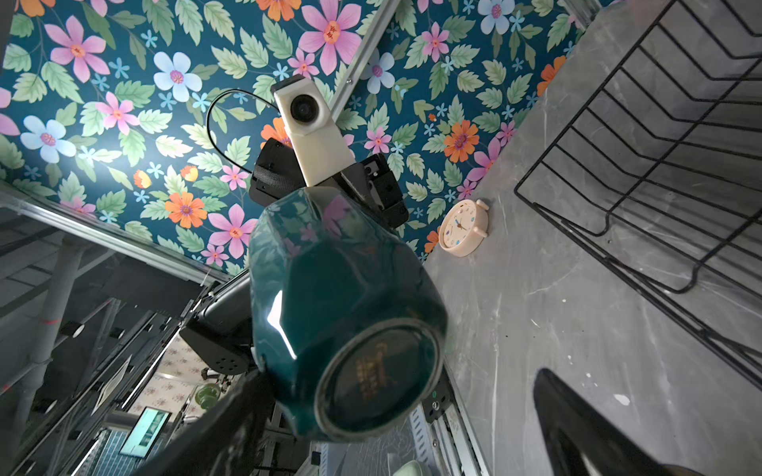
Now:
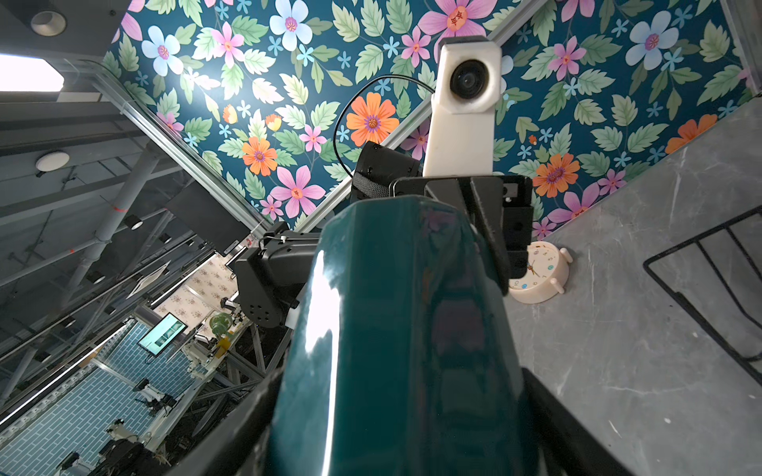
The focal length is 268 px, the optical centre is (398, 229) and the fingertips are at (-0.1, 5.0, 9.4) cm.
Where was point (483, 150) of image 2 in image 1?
[342, 151]
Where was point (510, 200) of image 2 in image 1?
[377, 174]
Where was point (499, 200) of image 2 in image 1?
[364, 177]
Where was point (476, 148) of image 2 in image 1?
[336, 151]
